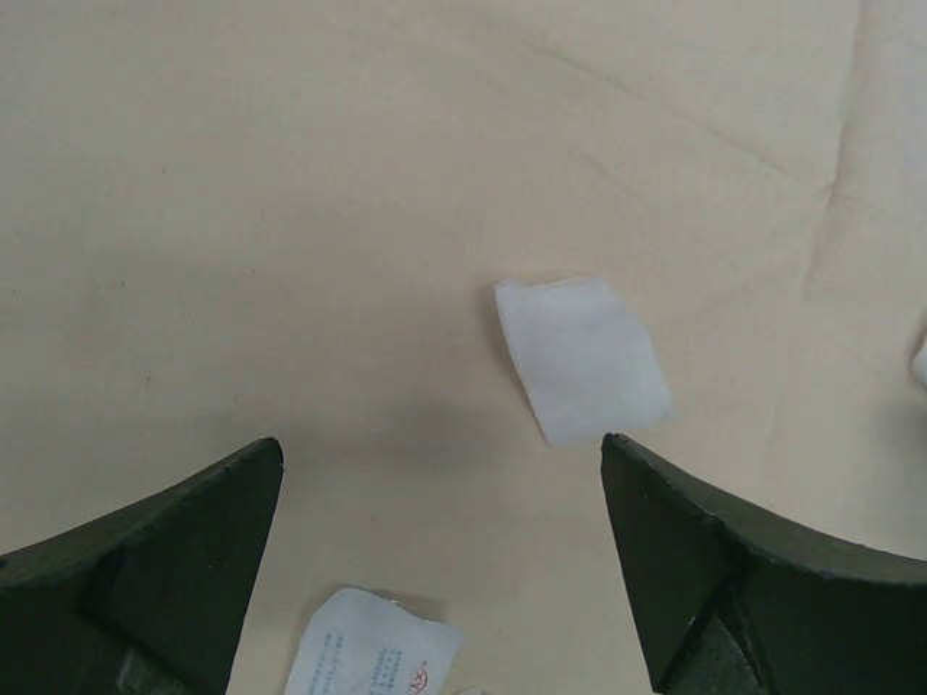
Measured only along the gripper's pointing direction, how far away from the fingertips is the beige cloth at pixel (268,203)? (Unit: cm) 7.7
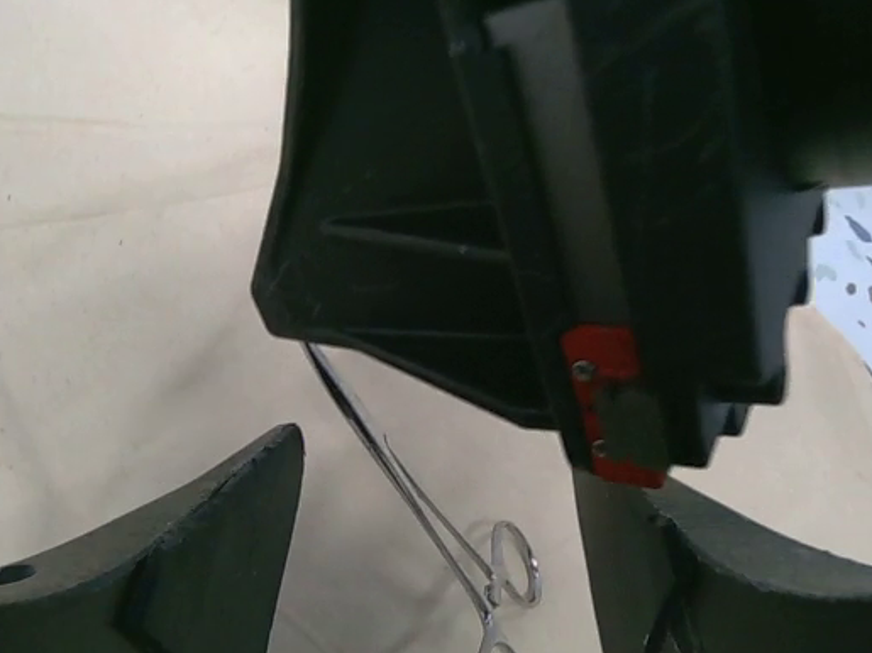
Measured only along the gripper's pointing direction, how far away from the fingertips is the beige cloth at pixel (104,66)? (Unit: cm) 12.6
